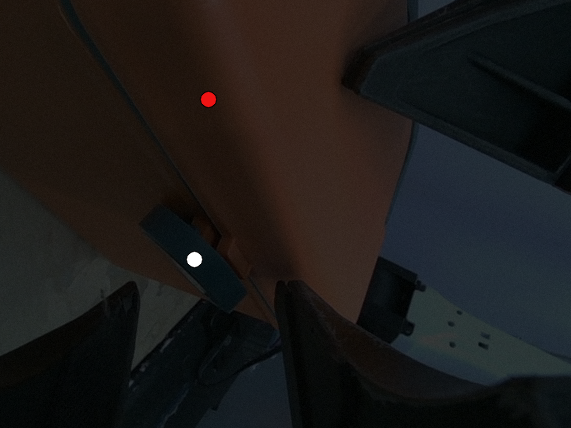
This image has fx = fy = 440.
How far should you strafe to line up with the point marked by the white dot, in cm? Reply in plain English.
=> Centering the tool tip on the point marked by the white dot calls for a sideways translation of 0.6 centimetres left.
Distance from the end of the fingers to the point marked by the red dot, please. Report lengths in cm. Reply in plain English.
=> Distance from the fingertips to the point marked by the red dot: 7.5 centimetres.
